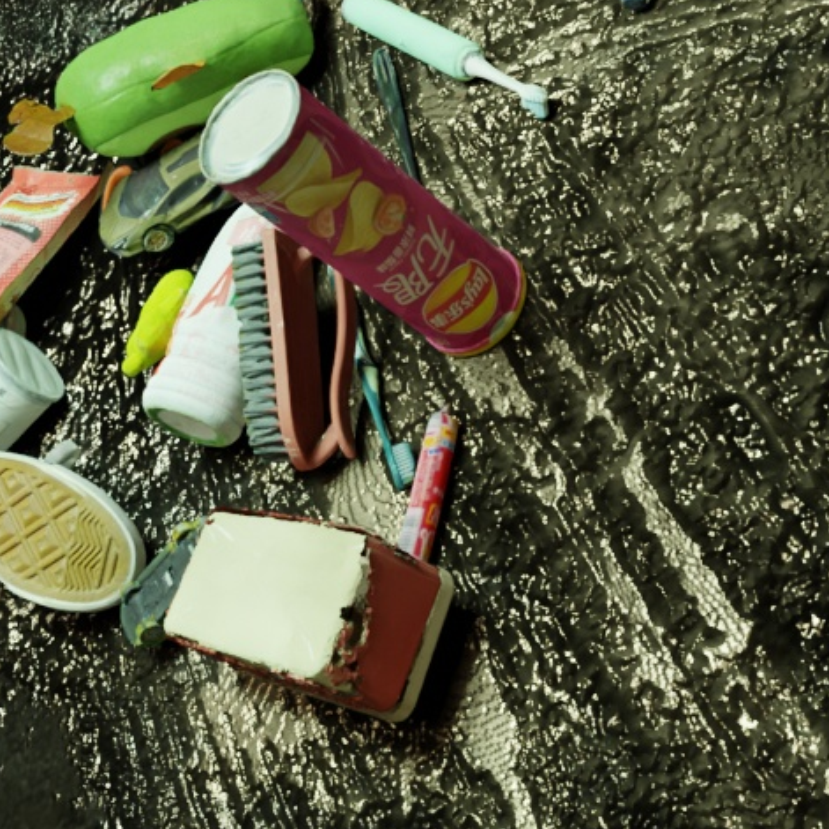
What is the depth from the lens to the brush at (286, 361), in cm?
98.5
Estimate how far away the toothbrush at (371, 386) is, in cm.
98.7
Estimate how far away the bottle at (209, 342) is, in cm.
106.3
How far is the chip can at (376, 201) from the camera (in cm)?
89.7
